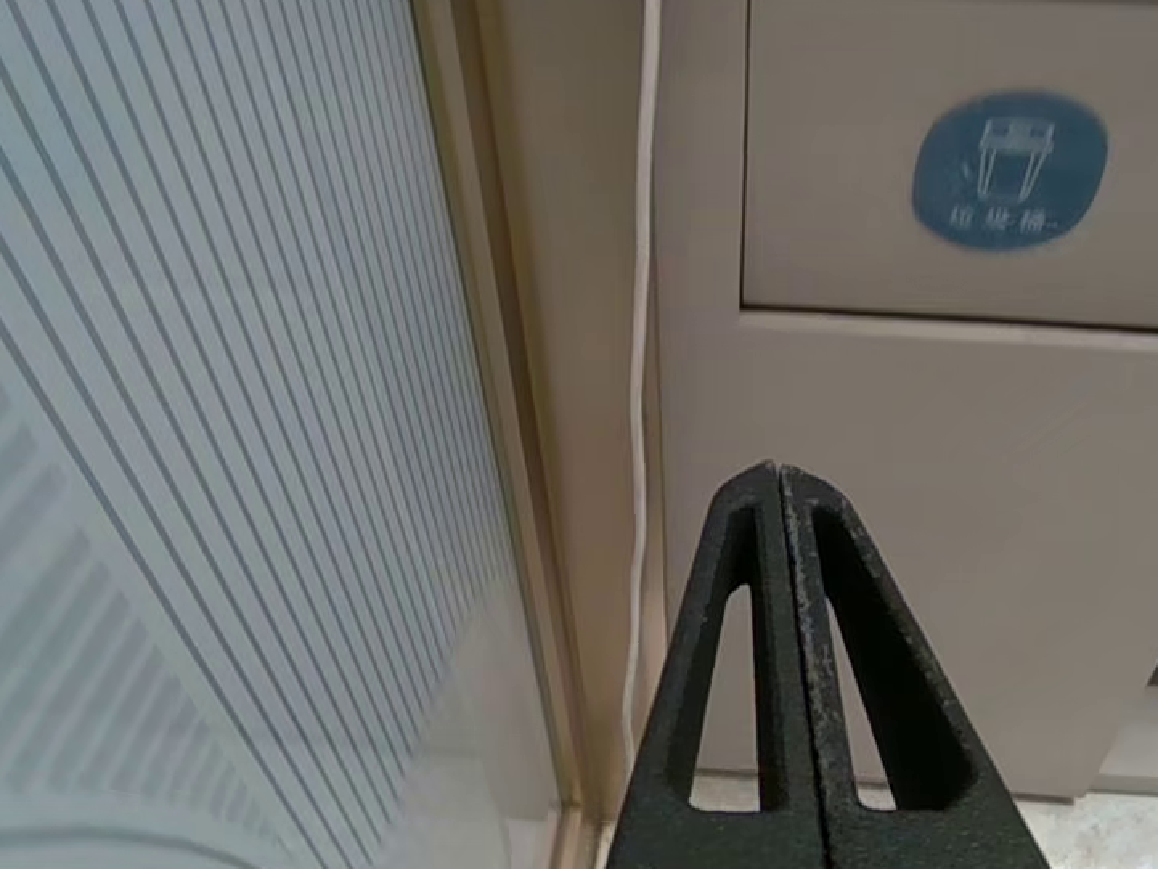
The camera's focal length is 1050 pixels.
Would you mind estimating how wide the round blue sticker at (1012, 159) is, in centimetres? 10.1 centimetres, roughly.
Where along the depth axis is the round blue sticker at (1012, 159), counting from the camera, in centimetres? Its depth is about 56.6 centimetres.
